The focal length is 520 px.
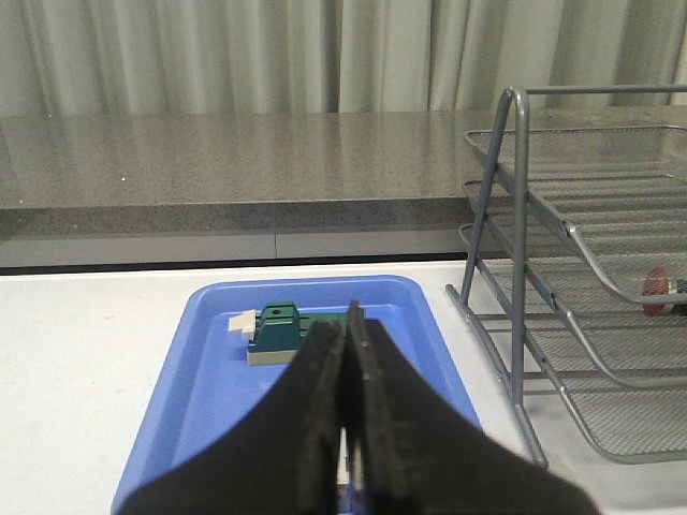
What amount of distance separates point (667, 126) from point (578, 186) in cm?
18.2

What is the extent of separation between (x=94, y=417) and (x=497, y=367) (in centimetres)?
36.1

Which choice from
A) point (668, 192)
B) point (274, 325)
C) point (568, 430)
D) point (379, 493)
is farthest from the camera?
point (668, 192)

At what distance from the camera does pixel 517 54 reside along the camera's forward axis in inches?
49.14

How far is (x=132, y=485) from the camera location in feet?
1.192

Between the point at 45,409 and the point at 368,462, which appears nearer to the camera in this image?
the point at 368,462

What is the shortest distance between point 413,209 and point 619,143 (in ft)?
0.845

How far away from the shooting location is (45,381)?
507mm

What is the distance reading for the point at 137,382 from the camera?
0.504m

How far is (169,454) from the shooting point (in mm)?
409

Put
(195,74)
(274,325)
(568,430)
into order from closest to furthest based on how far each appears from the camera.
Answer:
1. (568,430)
2. (274,325)
3. (195,74)

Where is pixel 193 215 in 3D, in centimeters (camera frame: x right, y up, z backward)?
(-19.8, 2.5, -69.2)

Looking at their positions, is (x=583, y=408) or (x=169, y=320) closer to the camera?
(x=583, y=408)

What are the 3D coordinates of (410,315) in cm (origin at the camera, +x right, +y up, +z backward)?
(7.2, -9.0, -57.7)

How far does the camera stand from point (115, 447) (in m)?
0.430

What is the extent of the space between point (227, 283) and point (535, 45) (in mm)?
981

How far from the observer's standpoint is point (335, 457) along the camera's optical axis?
8.7 cm

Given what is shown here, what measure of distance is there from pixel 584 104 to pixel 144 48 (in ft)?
3.475

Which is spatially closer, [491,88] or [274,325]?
[274,325]

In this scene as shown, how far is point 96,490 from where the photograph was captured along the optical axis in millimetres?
393

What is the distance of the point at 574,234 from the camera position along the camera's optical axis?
354mm

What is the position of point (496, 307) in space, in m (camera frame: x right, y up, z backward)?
(0.176, -0.085, -0.612)

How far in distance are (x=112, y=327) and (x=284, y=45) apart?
0.851 m
